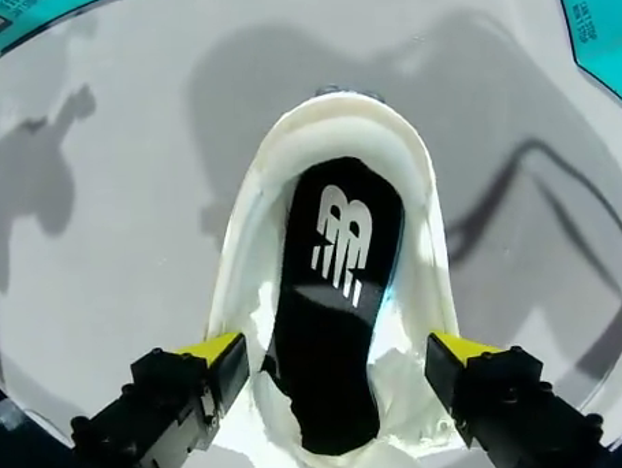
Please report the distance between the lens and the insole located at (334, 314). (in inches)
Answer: 5.8 in.
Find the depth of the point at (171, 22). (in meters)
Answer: 0.168 m.
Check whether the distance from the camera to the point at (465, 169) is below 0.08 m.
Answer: No.
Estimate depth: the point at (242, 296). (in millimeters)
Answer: 116 mm.
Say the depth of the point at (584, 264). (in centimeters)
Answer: 18.1 cm.
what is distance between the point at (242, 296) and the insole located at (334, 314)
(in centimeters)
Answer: 5.4 cm.
